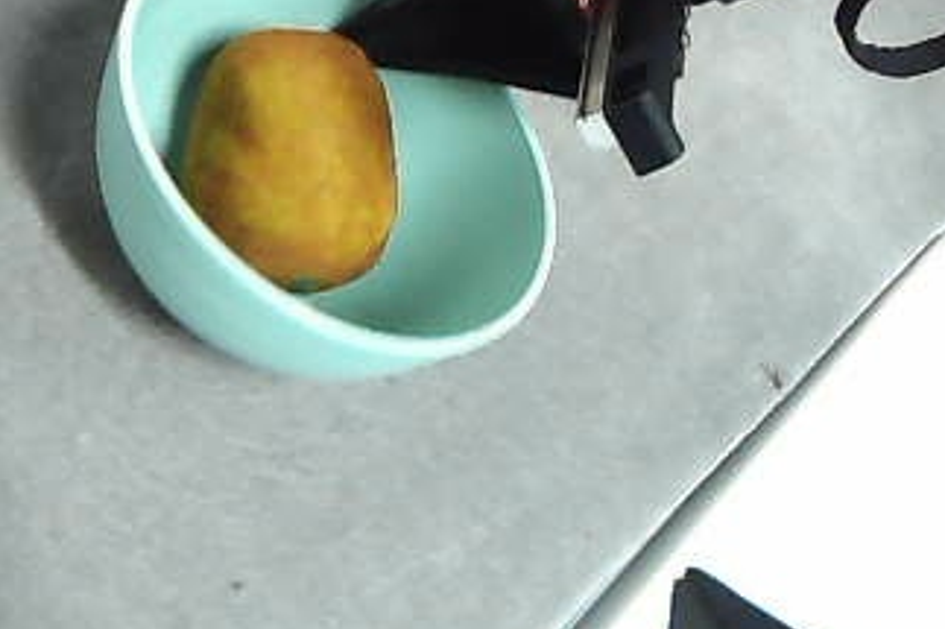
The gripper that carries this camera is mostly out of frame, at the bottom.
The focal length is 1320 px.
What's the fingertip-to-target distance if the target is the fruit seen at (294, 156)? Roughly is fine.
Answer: Looks like 0.20m.
